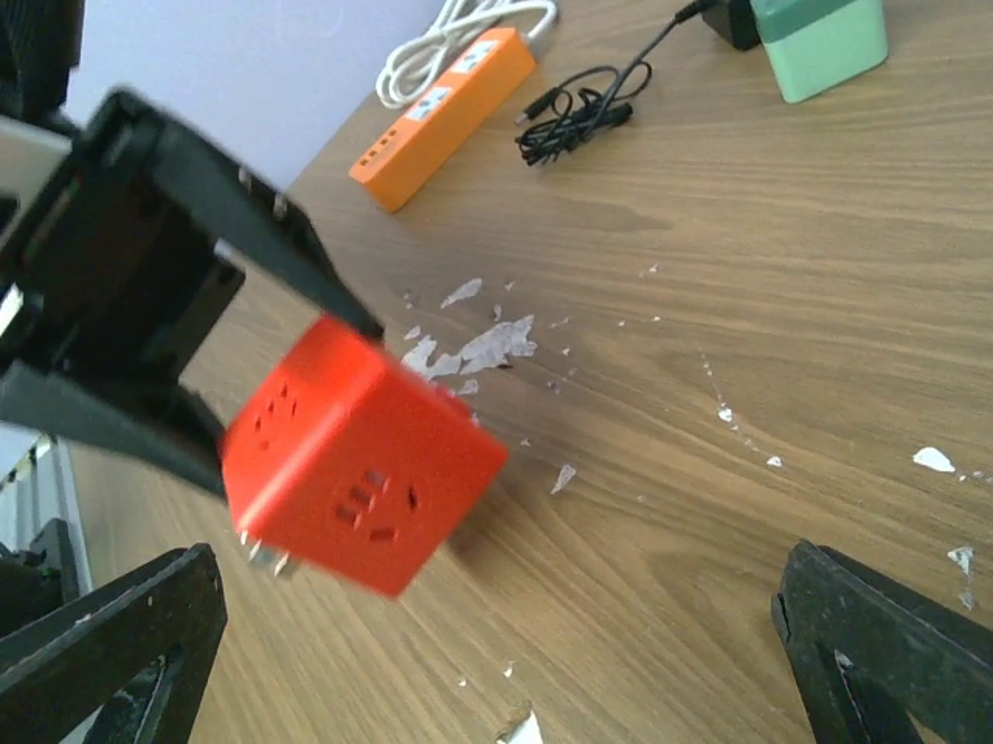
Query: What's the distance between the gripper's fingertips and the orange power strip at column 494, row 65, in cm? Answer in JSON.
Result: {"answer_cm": 42.4}
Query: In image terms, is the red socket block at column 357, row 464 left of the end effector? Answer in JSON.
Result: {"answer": true}
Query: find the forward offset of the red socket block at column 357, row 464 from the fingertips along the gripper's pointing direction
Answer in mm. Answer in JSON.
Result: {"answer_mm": 64}
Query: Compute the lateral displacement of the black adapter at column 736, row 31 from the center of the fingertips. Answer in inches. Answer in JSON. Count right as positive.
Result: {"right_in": 4.6}
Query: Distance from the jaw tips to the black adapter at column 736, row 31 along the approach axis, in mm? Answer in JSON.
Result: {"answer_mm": 271}
